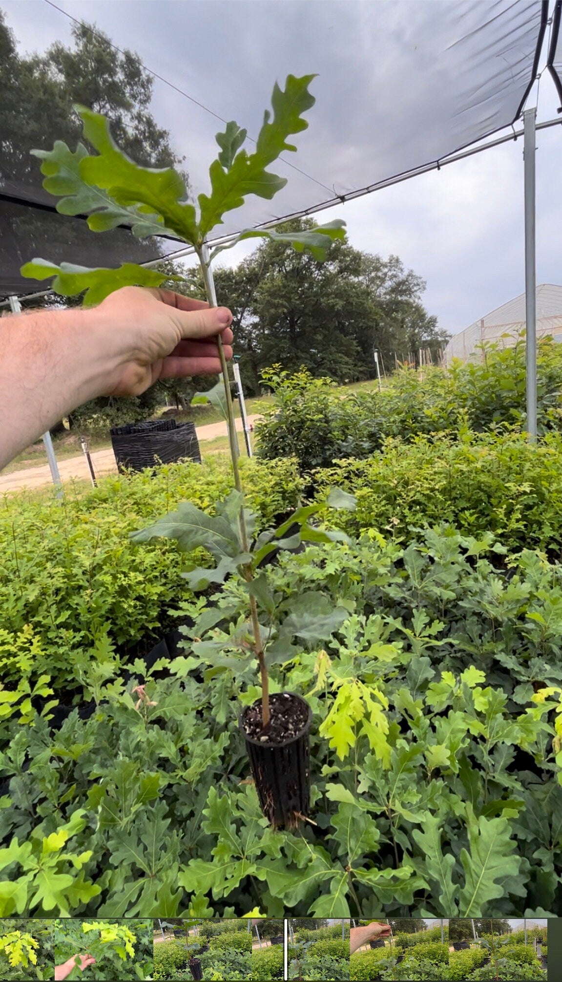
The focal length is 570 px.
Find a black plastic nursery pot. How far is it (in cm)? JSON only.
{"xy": [280, 757], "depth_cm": 55.0}
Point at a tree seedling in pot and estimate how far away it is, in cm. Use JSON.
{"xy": [234, 523], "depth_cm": 54.0}
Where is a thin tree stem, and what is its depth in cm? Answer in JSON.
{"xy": [237, 481], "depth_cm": 51.4}
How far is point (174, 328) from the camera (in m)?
0.609
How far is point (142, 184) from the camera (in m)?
0.455
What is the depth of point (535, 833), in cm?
62.4
